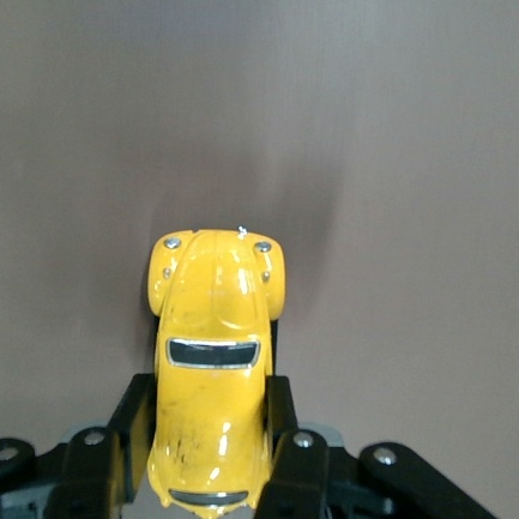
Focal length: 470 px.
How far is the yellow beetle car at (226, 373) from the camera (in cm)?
14.7
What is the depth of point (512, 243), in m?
0.182
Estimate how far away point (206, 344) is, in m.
0.141
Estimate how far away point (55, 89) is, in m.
0.166
